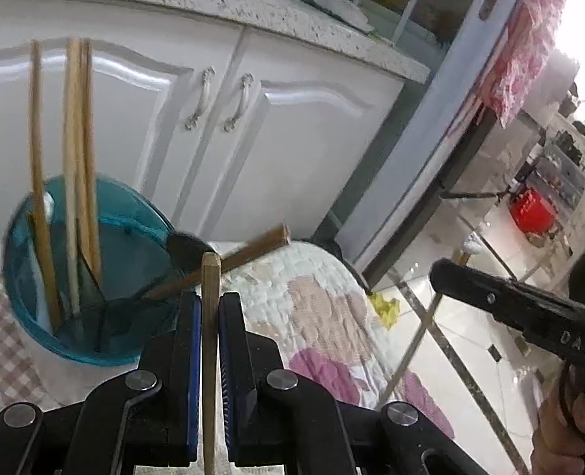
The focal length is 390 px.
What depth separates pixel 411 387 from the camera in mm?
425

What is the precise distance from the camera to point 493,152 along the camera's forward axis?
110.7cm

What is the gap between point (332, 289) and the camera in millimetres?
492

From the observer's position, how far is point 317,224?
1.046m

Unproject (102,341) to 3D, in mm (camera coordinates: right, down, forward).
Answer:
(-116, 67, 216)

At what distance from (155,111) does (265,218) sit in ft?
1.363

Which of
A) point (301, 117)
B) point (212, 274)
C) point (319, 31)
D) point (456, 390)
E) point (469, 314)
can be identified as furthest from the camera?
point (469, 314)

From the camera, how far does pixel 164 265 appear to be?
252 mm

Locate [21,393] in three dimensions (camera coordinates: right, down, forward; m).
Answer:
(-0.196, 0.125, 0.225)

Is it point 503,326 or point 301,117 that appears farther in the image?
point 503,326

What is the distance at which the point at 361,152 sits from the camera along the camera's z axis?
0.905 meters

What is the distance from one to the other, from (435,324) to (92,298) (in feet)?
4.792

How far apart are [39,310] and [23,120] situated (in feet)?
1.153

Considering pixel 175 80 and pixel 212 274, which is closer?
pixel 212 274

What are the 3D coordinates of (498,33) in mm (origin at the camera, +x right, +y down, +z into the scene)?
(456, -402, 653)

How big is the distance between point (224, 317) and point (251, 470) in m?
0.242

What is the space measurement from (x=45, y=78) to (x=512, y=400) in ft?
6.076

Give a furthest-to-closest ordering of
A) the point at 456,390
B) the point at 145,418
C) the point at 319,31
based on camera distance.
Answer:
the point at 456,390
the point at 319,31
the point at 145,418

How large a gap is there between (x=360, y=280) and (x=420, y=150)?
35.4cm

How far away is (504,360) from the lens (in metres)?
1.543

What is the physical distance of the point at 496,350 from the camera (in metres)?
1.564

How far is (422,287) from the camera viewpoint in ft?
5.315

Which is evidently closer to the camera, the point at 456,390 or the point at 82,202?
the point at 82,202
